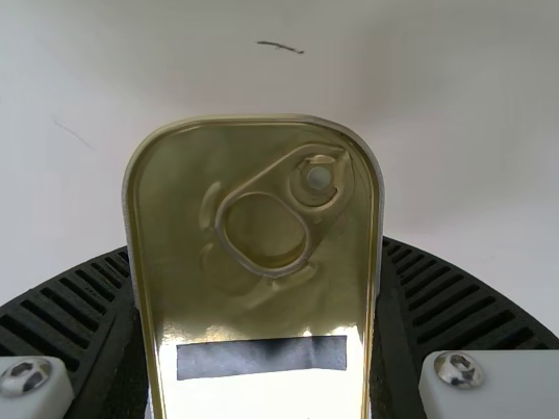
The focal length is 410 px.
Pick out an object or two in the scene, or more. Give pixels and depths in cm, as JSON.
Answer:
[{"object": "gold pull-tab tin", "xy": [265, 305], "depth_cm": 9.0}]

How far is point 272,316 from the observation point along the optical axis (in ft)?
0.295

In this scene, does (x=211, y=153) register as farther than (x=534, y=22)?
No

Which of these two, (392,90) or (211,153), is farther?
(392,90)

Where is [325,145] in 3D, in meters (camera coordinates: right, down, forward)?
(0.010, -0.013, 0.085)

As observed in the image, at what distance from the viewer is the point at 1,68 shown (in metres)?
0.238

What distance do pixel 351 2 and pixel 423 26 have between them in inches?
1.36

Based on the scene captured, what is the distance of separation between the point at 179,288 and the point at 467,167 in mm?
155

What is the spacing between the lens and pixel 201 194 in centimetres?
8.5

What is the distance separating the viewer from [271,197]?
8.6cm

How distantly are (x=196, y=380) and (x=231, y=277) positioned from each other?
0.083ft

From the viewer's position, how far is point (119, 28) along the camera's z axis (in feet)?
0.714

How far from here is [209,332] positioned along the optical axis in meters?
0.090

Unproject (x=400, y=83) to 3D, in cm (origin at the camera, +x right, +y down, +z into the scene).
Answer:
(5.7, -5.9, 19.1)

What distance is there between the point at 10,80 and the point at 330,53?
18.2 cm

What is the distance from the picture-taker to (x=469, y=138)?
0.188 m

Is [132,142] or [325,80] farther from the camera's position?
[132,142]

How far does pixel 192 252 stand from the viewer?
87mm
